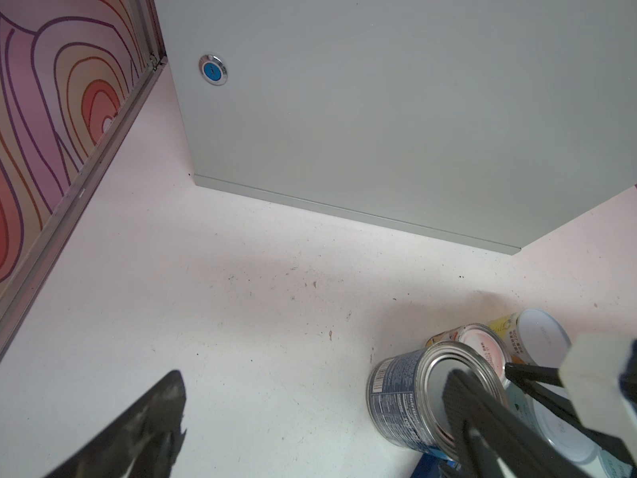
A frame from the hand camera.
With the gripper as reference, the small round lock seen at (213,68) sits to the left.
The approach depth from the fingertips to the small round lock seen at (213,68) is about 9.0in.
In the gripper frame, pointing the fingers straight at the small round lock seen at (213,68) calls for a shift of 3.6in left and 4.1in up.
